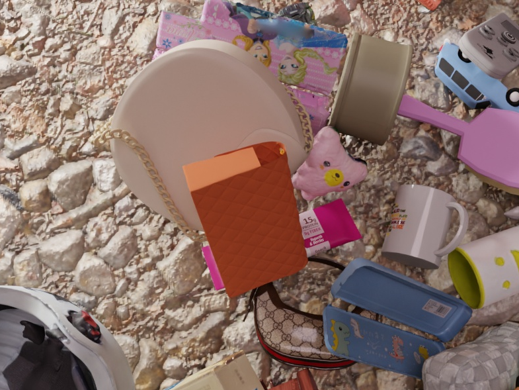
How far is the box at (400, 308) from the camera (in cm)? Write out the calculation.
Edges: (332, 283), (455, 336)
Real span ≈ 16.0 cm
Span in the image = √((455 - 332)² + (336 - 283)²) = 134 px
Focal length ≈ 610 px
Distance from the camera = focal length · real span / span in the image = 610 · 16.0 / 134 = 72.8 cm
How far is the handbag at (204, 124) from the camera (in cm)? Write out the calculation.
Edges: (129, 189), (275, 75)
Real span ≈ 21.7 cm
Span in the image = √((275 - 129)² + (189 - 75)²) = 185 px
Distance from the camera = focal length · real span / span in the image = 610 · 21.7 / 185 = 71.6 cm
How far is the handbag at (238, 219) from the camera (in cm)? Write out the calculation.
Edges: (230, 151), (273, 281)
Real span ≈ 15.4 cm
Span in the image = √((273 - 230)² + (281 - 151)²) = 137 px
Distance from the camera = focal length · real span / span in the image = 610 · 15.4 / 137 = 68.6 cm
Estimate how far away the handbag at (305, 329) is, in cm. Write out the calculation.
Edges: (310, 257), (310, 368)
Real span ≈ 14.0 cm
Span in the image = 368 - 257 = 111 px
Distance from the camera = focal length · real span / span in the image = 610 · 14.0 / 111 = 76.9 cm
